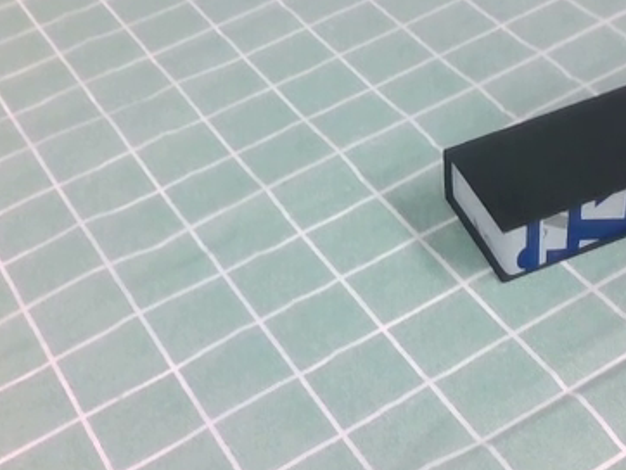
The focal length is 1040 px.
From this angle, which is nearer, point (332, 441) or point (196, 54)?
point (332, 441)

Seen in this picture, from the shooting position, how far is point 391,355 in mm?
467

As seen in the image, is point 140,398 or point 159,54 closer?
point 140,398

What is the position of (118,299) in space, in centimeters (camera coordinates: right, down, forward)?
(-9.5, 3.2, 51.0)

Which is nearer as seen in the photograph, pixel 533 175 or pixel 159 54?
pixel 533 175

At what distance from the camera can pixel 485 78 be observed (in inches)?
22.87

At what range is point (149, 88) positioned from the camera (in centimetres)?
61.3

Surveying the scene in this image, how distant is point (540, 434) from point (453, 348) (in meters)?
0.061

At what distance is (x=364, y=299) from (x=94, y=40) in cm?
27.2

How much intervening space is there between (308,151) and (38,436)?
0.670 feet

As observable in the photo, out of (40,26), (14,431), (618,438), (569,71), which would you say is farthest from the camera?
(40,26)

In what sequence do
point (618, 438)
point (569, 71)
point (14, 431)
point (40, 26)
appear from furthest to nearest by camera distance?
point (40, 26) > point (569, 71) > point (14, 431) > point (618, 438)

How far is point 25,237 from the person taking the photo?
1.797ft

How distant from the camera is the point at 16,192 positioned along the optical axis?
0.570m

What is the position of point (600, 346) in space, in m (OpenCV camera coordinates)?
(0.123, 0.048, 0.446)

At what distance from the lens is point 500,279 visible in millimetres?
480

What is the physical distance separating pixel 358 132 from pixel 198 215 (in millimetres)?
99

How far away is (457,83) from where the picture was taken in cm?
58.2

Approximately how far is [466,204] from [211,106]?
17.2cm

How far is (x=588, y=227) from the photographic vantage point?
18.86 inches

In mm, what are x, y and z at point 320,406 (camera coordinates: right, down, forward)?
(3, 75, 454)

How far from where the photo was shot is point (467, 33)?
608 millimetres

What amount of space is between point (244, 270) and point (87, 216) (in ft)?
0.319
